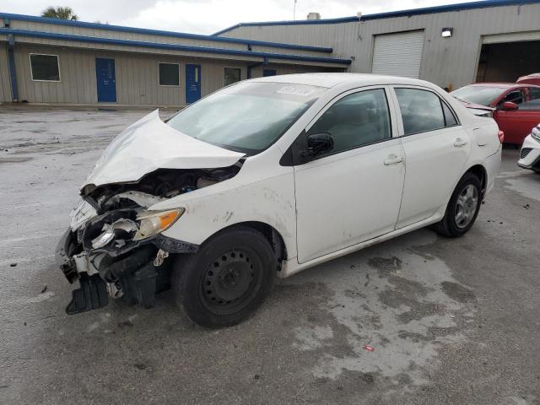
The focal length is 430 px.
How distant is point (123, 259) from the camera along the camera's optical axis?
8.57 feet

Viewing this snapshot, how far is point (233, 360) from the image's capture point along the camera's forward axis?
270 cm

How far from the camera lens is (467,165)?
4496 mm

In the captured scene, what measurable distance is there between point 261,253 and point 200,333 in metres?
0.69

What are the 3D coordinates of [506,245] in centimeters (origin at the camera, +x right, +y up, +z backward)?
(264, -47, -475)

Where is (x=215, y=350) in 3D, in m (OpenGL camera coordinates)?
(-0.36, -0.97, -2.79)

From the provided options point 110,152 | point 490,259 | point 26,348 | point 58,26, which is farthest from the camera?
point 58,26

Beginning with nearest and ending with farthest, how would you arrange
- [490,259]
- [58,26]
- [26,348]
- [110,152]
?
1. [26,348]
2. [110,152]
3. [490,259]
4. [58,26]

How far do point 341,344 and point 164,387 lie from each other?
1181mm

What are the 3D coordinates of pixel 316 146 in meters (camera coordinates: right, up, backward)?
(0.34, 0.41, -3.09)

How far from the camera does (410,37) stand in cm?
2197

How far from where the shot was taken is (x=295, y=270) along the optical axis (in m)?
3.28

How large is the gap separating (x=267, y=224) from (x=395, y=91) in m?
1.85

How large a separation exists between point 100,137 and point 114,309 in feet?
29.8

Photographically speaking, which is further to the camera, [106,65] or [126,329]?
[106,65]

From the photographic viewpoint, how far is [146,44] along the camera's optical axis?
67.2 feet

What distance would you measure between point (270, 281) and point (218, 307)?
426mm

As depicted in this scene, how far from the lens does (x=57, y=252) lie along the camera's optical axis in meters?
2.87

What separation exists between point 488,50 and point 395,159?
81.5ft

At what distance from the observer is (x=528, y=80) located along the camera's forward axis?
12.7 metres

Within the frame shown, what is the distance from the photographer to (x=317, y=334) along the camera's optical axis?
299cm

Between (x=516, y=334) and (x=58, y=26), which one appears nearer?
(x=516, y=334)

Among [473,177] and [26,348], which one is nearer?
[26,348]
